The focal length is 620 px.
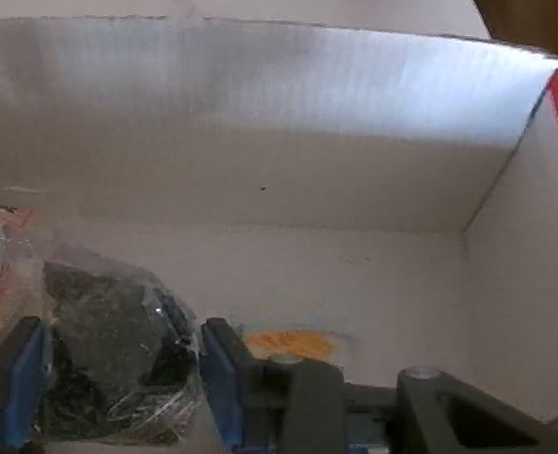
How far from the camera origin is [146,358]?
130mm

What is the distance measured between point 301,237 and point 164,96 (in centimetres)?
9.3

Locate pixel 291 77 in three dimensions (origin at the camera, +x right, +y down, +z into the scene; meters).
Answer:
(0.005, -0.047, 0.195)

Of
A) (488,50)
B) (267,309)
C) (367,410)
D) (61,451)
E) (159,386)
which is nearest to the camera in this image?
(367,410)

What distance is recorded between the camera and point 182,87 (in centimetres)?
19.8

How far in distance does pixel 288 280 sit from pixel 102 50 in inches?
4.74

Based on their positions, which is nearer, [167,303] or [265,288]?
[167,303]

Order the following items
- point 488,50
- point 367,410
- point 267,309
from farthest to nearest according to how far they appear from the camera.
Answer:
point 267,309 → point 488,50 → point 367,410

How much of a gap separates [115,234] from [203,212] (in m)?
0.04

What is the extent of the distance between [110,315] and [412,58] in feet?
0.39

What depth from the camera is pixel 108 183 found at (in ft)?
0.79

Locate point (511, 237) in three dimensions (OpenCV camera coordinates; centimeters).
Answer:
(8.6, 0.5, 21.9)

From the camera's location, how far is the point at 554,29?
1511 mm

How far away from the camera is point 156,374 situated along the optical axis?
0.13 m

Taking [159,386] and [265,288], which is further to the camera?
[265,288]

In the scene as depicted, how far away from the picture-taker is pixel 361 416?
0.09 meters

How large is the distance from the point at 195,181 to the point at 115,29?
7.8 centimetres

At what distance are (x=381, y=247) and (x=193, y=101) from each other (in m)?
0.11

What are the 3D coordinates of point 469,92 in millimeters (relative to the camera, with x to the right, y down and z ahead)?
(64, -42, 197)

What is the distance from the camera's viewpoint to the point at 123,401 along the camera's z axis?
127mm

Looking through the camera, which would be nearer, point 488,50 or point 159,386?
point 159,386

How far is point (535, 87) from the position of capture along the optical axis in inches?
7.57

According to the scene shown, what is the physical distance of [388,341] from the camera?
0.25m
